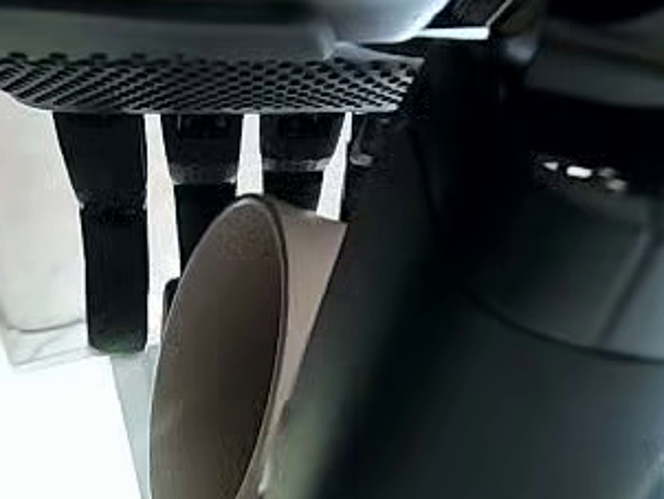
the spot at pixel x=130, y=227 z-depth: 157mm
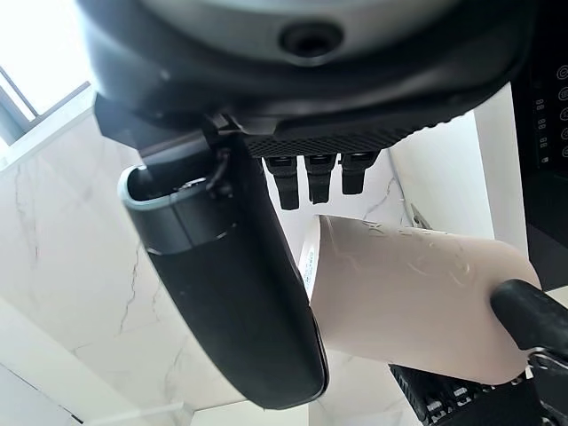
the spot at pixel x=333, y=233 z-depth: 130mm
